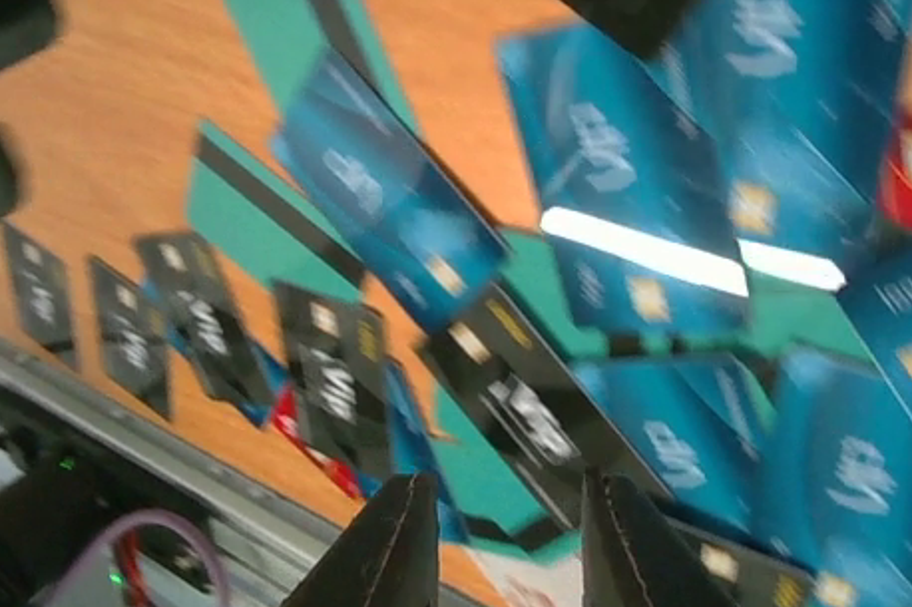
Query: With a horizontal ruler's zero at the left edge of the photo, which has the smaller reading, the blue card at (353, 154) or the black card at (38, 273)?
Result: the black card
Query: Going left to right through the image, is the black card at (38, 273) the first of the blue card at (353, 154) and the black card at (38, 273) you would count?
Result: yes
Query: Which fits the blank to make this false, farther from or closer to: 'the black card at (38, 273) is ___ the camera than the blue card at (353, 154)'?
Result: closer to
